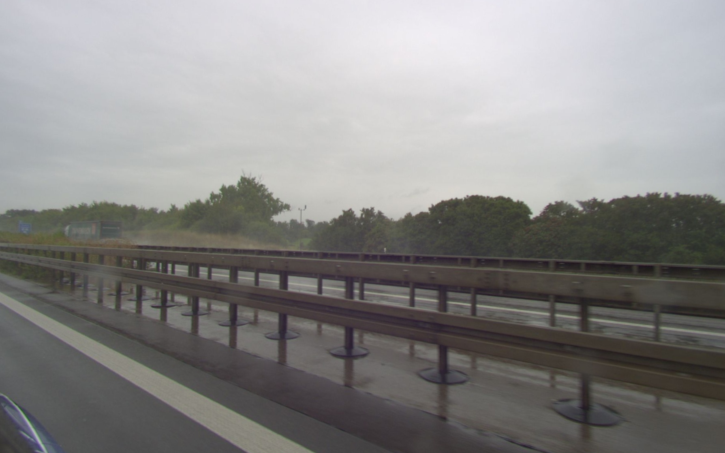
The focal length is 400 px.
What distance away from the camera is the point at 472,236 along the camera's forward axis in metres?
28.8

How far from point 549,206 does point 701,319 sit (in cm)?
2675

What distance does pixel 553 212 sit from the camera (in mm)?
28004

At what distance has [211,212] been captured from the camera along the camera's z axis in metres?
66.3

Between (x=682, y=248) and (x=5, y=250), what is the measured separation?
3527cm

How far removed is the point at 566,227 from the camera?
25724 millimetres

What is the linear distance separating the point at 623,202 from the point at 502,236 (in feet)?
23.8

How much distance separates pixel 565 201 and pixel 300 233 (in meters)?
26.5

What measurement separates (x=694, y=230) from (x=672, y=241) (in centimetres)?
107

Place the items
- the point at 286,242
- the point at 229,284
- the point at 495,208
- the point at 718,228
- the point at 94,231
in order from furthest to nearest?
1. the point at 286,242
2. the point at 94,231
3. the point at 495,208
4. the point at 718,228
5. the point at 229,284

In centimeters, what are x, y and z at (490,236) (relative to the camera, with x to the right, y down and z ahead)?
(891, 68, 2836)

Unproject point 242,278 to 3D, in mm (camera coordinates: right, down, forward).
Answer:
(-4633, 1960, 15388)

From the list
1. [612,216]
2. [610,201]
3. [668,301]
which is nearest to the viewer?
[668,301]

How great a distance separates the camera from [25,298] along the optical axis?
9.50 meters

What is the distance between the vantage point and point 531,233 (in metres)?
26.1

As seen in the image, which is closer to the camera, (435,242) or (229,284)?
(229,284)

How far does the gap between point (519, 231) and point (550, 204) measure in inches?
106

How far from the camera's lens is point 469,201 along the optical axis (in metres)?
30.4

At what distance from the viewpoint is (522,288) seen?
3540 mm

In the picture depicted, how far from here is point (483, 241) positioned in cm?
2865

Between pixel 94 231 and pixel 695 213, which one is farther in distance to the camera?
pixel 94 231

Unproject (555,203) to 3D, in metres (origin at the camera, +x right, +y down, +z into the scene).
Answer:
(12.81, -1.48, 27.21)

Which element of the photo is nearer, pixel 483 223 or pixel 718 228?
pixel 718 228
